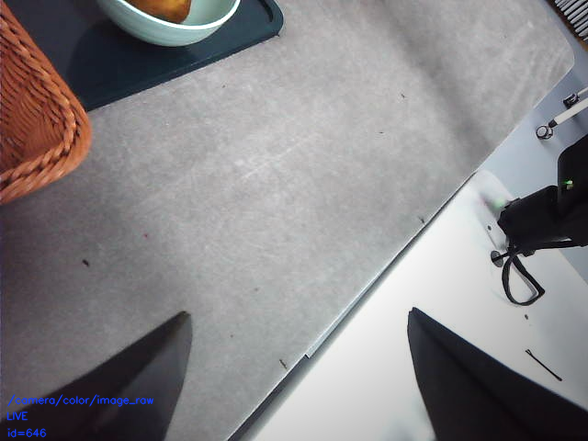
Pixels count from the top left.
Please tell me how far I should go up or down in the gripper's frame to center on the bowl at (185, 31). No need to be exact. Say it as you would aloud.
Up by nine centimetres.
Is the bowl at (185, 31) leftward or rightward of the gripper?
Left.
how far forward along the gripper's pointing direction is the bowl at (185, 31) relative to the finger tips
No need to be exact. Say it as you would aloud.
Twenty-three centimetres.
